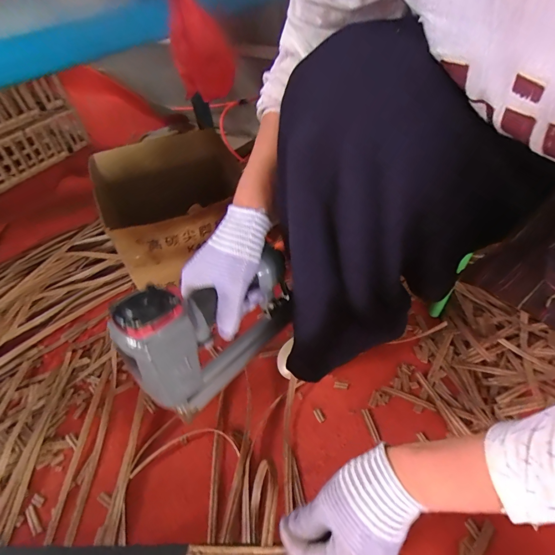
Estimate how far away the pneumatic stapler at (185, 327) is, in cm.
36.8
